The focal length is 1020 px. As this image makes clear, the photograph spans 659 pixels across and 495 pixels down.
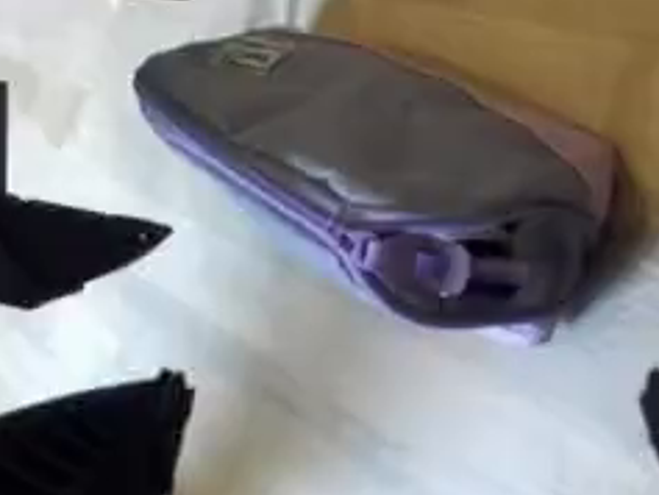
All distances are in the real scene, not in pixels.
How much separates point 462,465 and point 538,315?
0.324 feet

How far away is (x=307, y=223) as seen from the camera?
0.348 metres

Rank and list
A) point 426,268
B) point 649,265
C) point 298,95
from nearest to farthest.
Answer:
point 426,268 < point 649,265 < point 298,95

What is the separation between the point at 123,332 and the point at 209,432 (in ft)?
0.360

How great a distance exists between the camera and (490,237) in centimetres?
32.3

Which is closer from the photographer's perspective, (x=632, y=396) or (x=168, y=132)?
(x=632, y=396)

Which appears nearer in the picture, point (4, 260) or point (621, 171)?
point (621, 171)

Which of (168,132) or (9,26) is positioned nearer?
(168,132)

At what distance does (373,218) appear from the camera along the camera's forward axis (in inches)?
12.67

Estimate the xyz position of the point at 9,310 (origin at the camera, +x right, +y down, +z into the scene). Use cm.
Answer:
(-23.6, 4.7, 77.3)

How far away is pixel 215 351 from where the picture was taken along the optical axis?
1.835ft

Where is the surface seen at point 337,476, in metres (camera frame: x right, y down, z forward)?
(0.004, 0.108, 0.475)

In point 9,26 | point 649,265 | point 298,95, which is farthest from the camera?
point 9,26

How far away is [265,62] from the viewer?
419 millimetres

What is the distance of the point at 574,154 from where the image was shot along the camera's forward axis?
0.351 m

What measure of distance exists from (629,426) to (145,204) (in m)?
0.357

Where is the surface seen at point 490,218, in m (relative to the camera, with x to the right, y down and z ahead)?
(0.051, -0.009, 0.319)

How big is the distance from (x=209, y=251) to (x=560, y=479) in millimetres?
261

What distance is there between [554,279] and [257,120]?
0.126 meters

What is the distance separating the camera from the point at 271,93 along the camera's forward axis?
15.65 inches

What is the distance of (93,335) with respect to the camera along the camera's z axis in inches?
26.36

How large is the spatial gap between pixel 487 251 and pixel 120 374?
370 mm

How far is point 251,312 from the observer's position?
1.755ft
